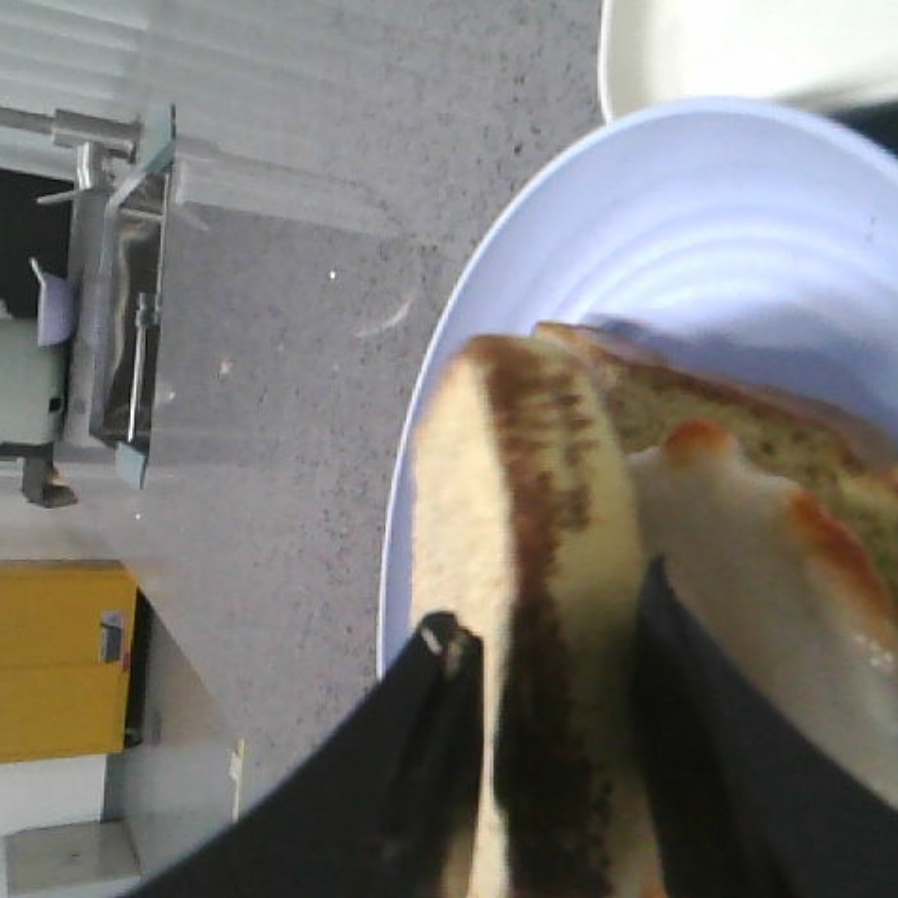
Is the bread at x=503, y=483 further than 1 cm from the axis the gripper points along? Write 1 for yes and 0 for no. -> 1
In the photo, is the bread at x=503, y=483 further right or further left than the egg at x=768, y=577? -> left
